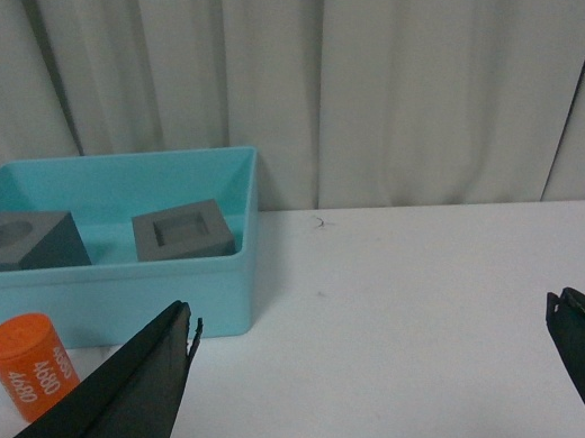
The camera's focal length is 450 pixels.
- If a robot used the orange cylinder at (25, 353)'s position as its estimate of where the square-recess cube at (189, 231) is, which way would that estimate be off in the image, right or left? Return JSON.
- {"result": "left"}
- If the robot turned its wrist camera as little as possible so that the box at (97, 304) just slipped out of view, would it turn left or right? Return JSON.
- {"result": "right"}
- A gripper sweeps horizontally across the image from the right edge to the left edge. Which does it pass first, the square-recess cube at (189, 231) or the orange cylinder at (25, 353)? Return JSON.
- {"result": "the square-recess cube"}
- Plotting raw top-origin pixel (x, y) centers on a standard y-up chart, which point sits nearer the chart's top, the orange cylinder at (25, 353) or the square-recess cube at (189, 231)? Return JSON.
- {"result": "the orange cylinder"}
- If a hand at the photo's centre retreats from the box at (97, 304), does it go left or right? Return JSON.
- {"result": "right"}
